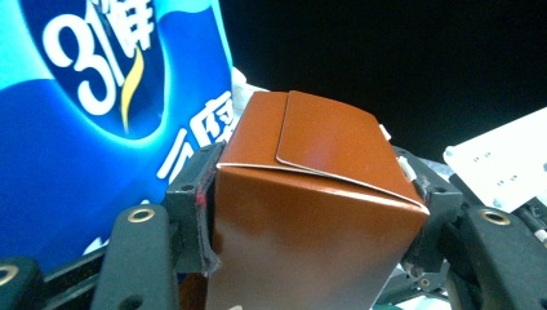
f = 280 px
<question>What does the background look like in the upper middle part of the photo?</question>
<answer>Plain and nearly black</answer>
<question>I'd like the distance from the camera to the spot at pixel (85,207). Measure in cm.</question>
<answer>About 7.8 centimetres from the camera.</answer>
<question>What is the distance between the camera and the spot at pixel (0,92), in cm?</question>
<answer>It's about 6.0 centimetres away.</answer>
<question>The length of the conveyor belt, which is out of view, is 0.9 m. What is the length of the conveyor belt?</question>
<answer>The conveyor belt is 0.9 m long.</answer>
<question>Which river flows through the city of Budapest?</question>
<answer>The Danube</answer>
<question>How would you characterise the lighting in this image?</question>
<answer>The objects in the foreground are brightly lit, whereas the background is very dark.</answer>
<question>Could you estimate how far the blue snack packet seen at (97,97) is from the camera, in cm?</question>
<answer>8.3 centimetres.</answer>
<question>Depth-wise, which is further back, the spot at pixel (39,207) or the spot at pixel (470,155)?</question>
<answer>The spot at pixel (470,155) sits farther back.</answer>
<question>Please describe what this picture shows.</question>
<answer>A dark two-sided gripper holds a reddish-brown box, with a blue package bearing white characters on the left and a white object at the right edge.</answer>
